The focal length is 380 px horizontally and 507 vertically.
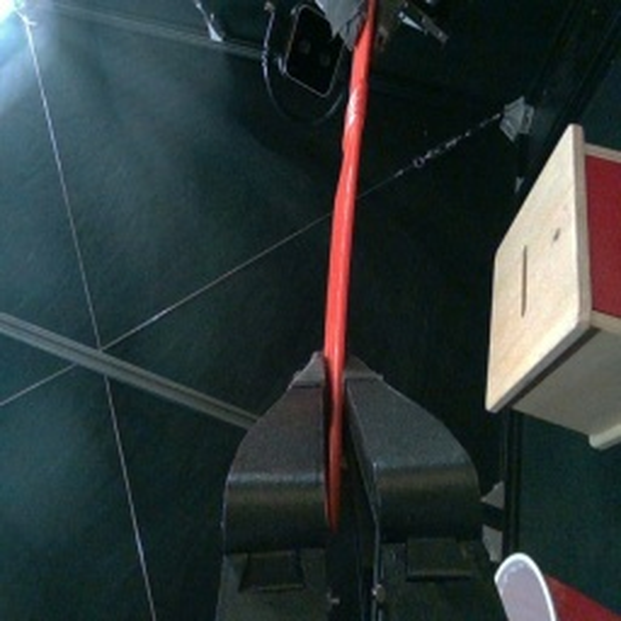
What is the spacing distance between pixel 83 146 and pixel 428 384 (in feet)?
2.325

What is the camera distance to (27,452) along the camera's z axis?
0.579 m

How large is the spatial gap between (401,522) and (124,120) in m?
0.824

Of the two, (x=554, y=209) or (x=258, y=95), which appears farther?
(x=258, y=95)

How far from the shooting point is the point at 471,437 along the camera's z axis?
0.569 metres

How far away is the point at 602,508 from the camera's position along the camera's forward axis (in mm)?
363

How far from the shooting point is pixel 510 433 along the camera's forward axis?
0.560 metres

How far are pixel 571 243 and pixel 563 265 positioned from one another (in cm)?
1.4

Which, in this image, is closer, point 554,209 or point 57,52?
point 554,209

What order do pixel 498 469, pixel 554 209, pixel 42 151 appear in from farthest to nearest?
pixel 42 151, pixel 498 469, pixel 554 209

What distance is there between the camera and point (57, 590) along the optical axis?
0.529m

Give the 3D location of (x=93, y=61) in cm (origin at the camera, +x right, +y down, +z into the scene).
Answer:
(-45.1, -39.1, 77.8)

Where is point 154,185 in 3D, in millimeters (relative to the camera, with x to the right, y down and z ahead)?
(-286, -175, 688)

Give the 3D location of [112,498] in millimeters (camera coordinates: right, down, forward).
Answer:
(-294, 205, 557)

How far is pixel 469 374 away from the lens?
23.94 inches

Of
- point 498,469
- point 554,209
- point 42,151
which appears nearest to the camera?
point 554,209

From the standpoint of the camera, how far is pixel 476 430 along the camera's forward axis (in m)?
0.573

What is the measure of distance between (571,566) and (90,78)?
3.225 ft

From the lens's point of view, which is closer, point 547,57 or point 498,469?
point 498,469

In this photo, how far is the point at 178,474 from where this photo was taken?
560mm

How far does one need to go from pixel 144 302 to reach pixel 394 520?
0.627 m

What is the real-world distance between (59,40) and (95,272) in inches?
17.59

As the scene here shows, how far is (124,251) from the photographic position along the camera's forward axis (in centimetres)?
65.2
